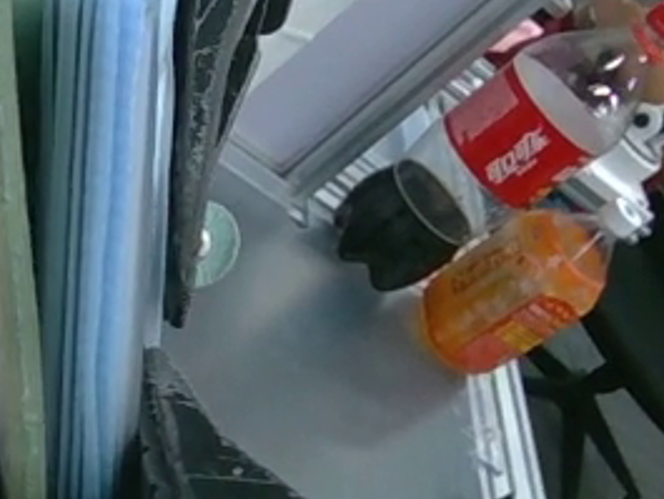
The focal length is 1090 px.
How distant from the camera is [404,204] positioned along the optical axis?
987 millimetres

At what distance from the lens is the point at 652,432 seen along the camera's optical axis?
139.62 inches

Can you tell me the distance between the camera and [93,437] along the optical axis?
0.105 meters

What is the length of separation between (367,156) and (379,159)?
0.016 metres

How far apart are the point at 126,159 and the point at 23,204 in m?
0.011

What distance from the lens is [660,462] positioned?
11.357 ft

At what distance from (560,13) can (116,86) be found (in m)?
0.963

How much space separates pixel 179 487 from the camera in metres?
0.097

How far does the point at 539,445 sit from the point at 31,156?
2.910m

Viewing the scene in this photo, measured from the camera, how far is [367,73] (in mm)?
976

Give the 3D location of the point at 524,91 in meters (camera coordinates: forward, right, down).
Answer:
(0.917, 0.146, -0.126)

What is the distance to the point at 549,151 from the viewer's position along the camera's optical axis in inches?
36.39

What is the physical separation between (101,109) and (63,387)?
2.8 cm

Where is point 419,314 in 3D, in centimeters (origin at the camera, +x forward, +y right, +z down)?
(107.3, 7.6, 6.1)

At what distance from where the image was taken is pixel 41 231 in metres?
0.103

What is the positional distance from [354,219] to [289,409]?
0.783ft

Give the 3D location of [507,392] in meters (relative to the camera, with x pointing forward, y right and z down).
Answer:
(1.112, 0.159, 0.137)

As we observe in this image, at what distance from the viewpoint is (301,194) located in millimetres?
1035
